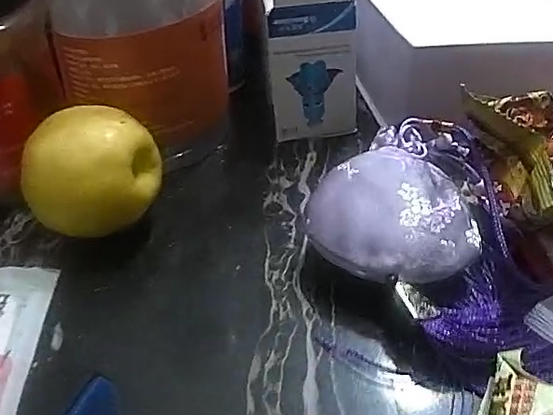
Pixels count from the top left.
After a horizontal mirror of the image, is the yellow apple found to the right or left of the purple pouch?
A: left
B: right
B
To separate the yellow apple from the purple pouch by inserting the gripper between them, on which side of the purple pouch does it enter in the image, left or right?
A: right
B: left
B
